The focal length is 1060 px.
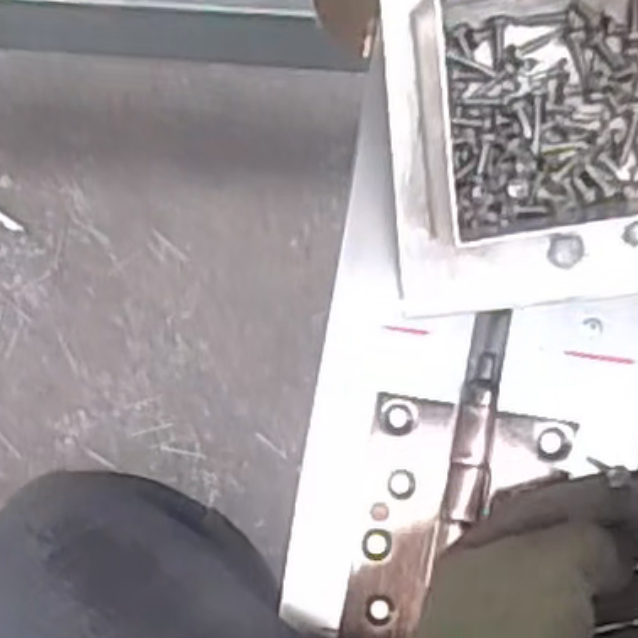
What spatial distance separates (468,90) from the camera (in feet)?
1.697

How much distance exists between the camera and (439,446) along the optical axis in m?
0.525

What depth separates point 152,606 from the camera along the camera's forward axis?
43.7 centimetres

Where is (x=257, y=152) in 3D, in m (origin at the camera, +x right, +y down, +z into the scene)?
(-0.068, -0.171, 1.152)

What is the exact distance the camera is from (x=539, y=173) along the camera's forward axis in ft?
1.673

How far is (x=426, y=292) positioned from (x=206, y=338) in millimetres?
633

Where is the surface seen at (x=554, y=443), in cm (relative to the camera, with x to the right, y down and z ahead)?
(11.3, 6.1, 52.9)

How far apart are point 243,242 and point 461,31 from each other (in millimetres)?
654

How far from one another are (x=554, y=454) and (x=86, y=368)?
2.334ft

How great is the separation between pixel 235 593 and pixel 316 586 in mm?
64

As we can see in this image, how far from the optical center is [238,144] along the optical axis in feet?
3.785

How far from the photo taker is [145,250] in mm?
1155

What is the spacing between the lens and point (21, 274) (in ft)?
3.775

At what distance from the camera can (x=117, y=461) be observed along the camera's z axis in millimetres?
1112

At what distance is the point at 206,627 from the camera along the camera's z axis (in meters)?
0.437

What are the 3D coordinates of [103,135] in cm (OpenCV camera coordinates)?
(-23.5, -19.6, 116.6)

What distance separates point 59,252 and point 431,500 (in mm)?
736
